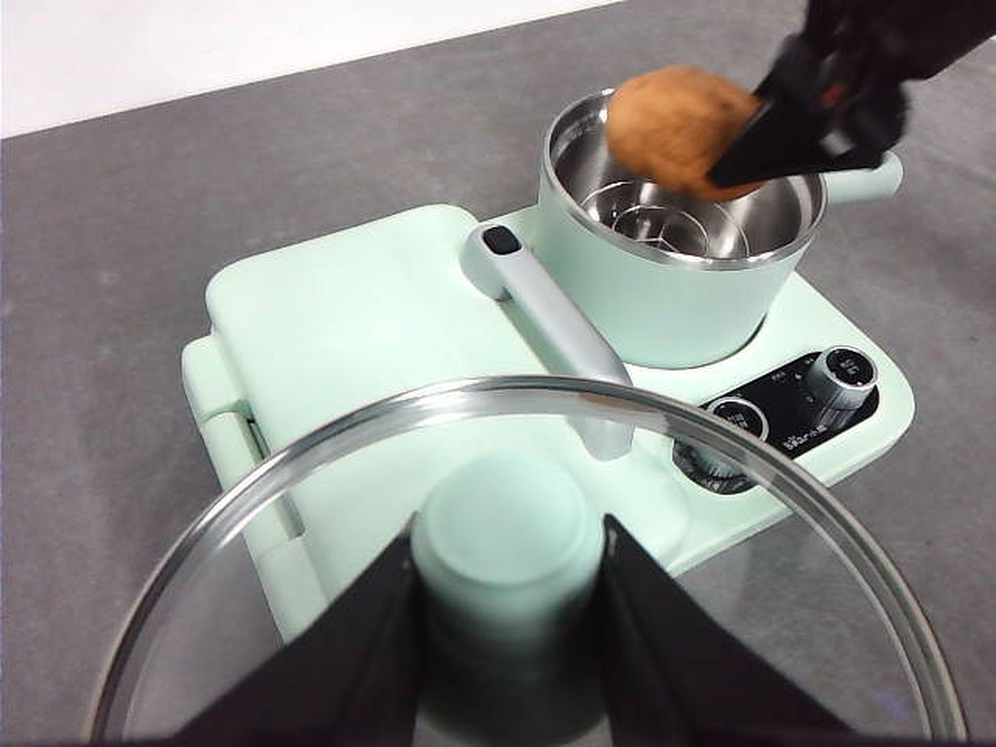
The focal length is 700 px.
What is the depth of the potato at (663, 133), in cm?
37.2
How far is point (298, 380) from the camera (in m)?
0.349
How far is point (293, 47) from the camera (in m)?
0.657
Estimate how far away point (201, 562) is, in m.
0.156
